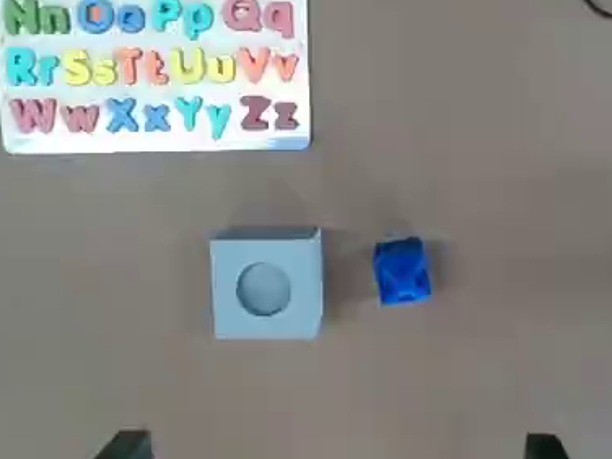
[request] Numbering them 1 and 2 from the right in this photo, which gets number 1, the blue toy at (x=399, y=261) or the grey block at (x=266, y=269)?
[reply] the blue toy
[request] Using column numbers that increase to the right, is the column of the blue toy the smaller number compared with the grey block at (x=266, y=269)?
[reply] no
